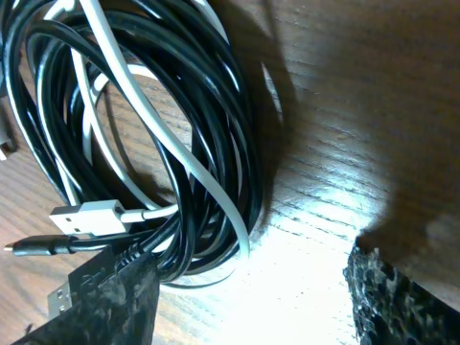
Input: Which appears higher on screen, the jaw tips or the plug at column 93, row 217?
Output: the plug at column 93, row 217
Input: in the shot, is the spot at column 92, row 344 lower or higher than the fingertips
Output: lower
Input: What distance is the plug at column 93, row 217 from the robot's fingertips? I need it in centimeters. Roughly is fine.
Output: 6
